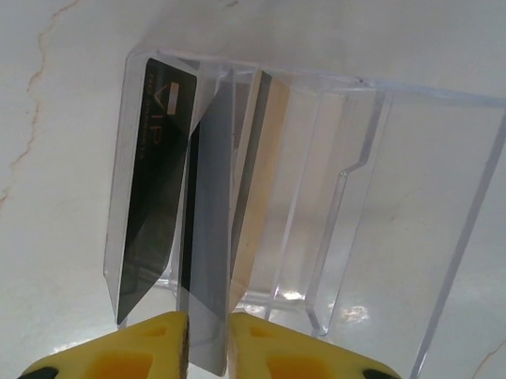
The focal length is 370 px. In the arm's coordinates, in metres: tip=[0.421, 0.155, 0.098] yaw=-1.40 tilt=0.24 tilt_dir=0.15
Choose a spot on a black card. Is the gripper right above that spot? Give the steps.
Black card: at (147, 178)
Spot straight below the gripper: (207, 229)
Offset right in the image ≈ -0.021 m
Offset up in the image ≈ 0.030 m
Image right, in the arm's axes = (cos(yaw), sin(yaw)) = (cos(-1.40), sin(-1.40)) = (0.170, -0.985)
Image up, in the arm's axes = (-sin(yaw), cos(yaw)) = (0.985, 0.170)
Move = offset right × image right + offset up × image up = -0.021 × (0.170, -0.985) + 0.030 × (0.985, 0.170) = (0.026, 0.026) m
Target = tip + move = (0.421, 0.155) + (0.026, 0.026) = (0.447, 0.181) m
Distance to move = √(0.026² + 0.026²) = 0.037 m
Lined up (within 0.02 m)? 0.037 ≥ 0.02, so no
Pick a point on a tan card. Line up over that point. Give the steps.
Tan card: at (262, 178)
Spot straight below the gripper: (207, 229)
Offset right in the image ≈ 0.024 m
Offset up in the image ≈ 0.024 m
Image right, in the arm's axes = (cos(yaw), sin(yaw)) = (cos(-1.40), sin(-1.40)) = (0.170, -0.985)
Image up, in the arm's axes = (-sin(yaw), cos(yaw)) = (0.985, 0.170)
Move = offset right × image right + offset up × image up = 0.024 × (0.170, -0.985) + 0.024 × (0.985, 0.170) = (0.028, -0.020) m
Target = tip + move = (0.421, 0.155) + (0.028, -0.020) = (0.449, 0.135) m
Distance to move = √(0.028² + (-0.020)²) = 0.034 m
Lined up to begin with (within 0.02 m)? 0.034 ≥ 0.02, so no
